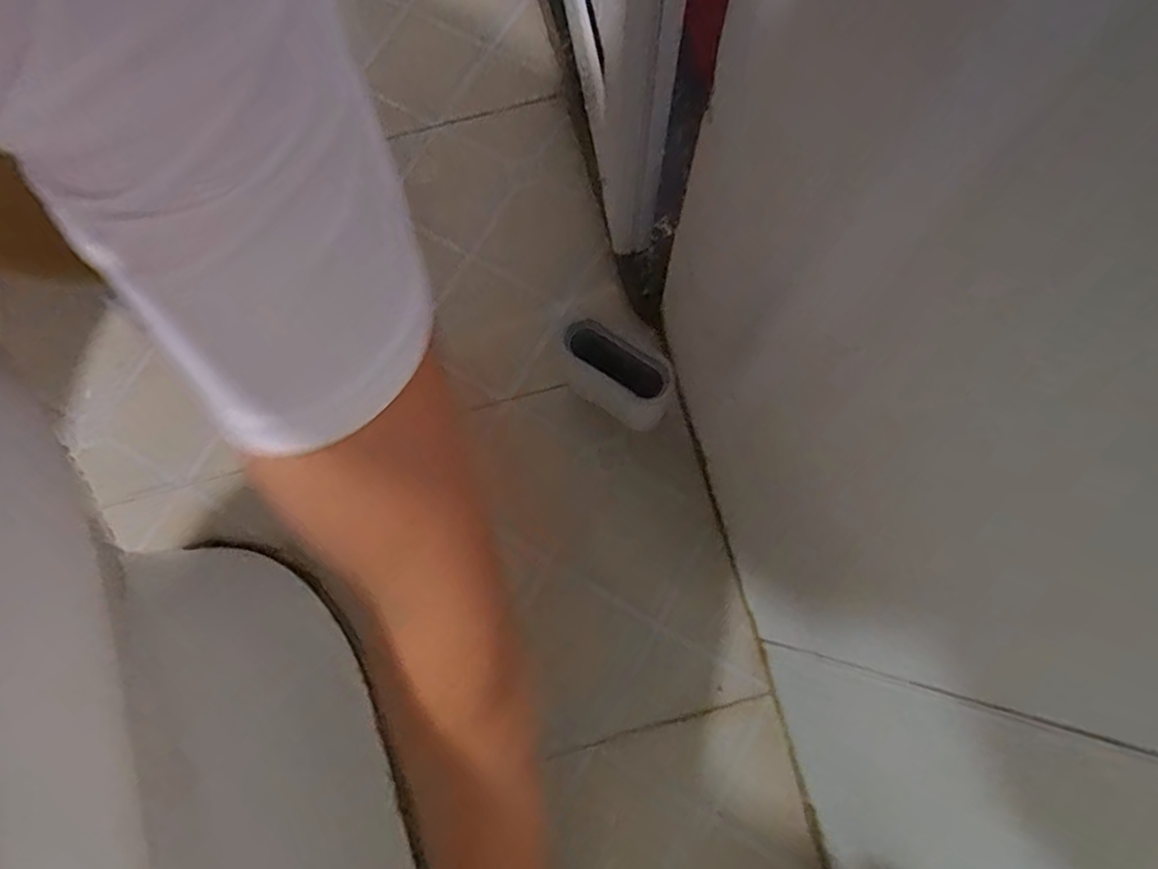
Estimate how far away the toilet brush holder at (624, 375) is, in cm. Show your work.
Edge pixels: (562, 338), (667, 407)
Physical size: about 10.4 cm
Size in the image = sqrt((667 - 562)^2 + (407 - 338)^2) = 126 px
Focal length: about 650 px
Distance from the camera = focal length * physical size / size in the image = 650 * 10.4 / 126 = 53.7 cm
